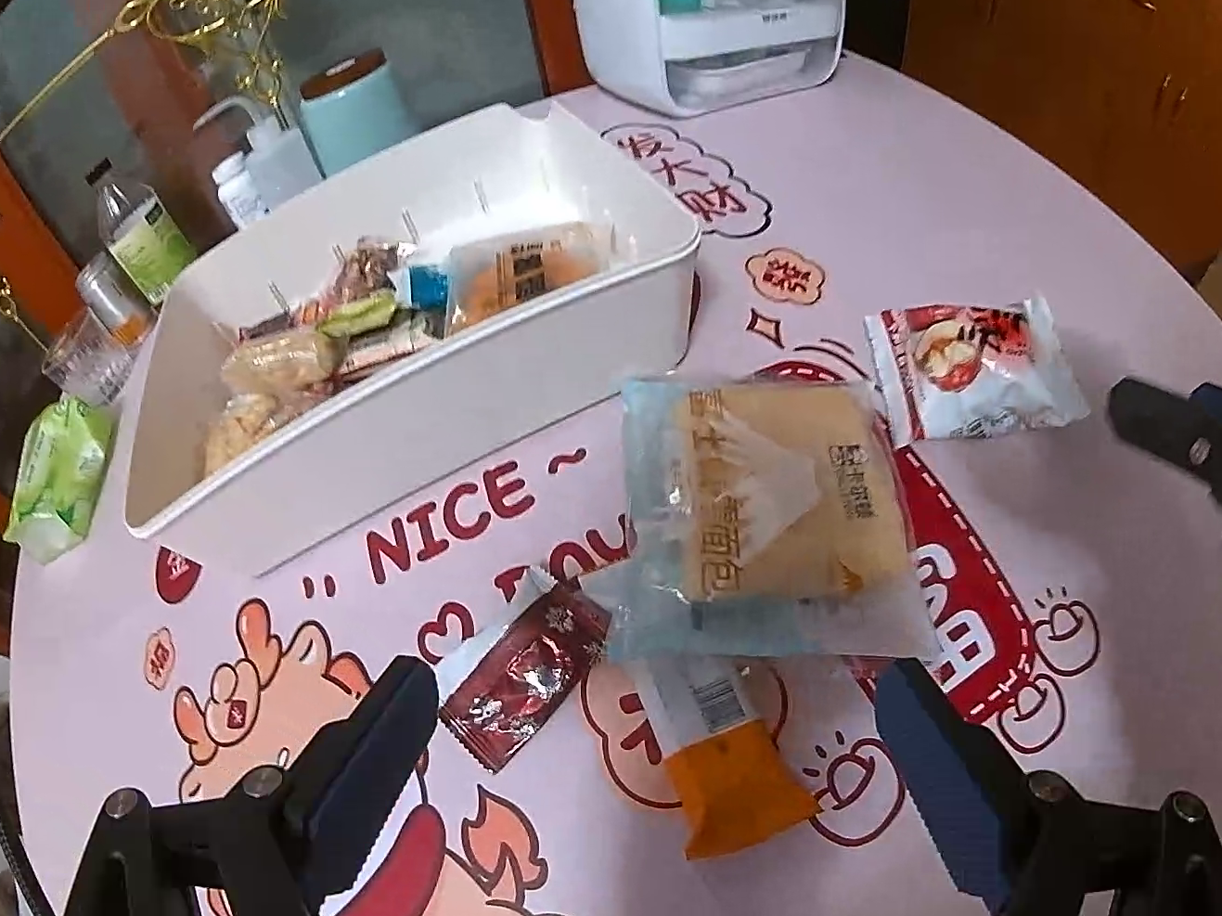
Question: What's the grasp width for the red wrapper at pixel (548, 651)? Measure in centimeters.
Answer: 3.5 centimeters

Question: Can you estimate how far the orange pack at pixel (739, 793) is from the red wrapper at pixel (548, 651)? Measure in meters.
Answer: 0.094 meters

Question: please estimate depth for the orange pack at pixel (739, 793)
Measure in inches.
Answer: 7.1 inches

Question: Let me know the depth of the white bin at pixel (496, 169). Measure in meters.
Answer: 0.369 meters

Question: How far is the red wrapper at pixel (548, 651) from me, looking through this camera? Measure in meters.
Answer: 0.224 meters

